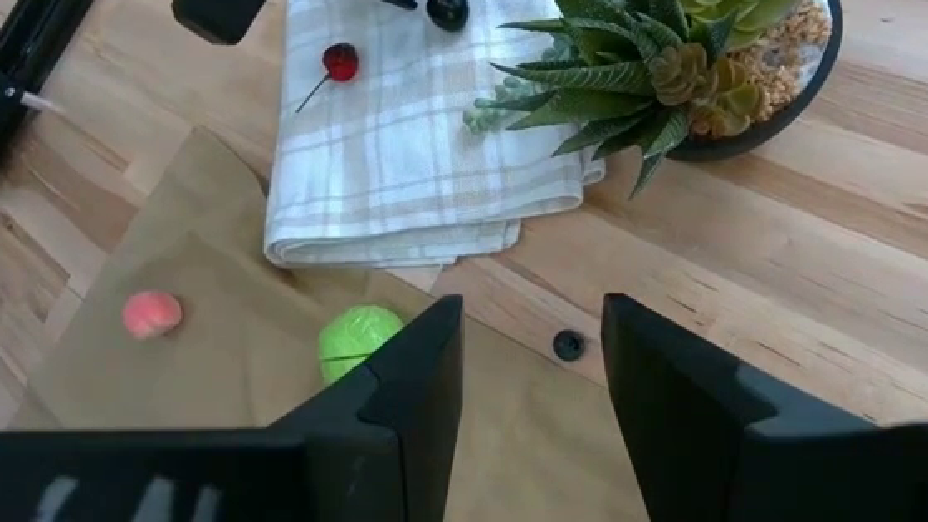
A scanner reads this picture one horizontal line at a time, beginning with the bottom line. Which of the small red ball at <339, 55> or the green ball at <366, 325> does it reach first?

The green ball

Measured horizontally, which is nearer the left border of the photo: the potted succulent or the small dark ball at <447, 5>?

The small dark ball

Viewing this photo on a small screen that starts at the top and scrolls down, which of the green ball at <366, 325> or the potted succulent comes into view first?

The potted succulent

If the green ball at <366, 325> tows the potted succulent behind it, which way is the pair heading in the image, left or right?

Left

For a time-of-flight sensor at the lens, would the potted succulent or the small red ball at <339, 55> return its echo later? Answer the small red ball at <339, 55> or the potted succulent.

The small red ball

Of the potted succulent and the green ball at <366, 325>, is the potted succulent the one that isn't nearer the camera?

No

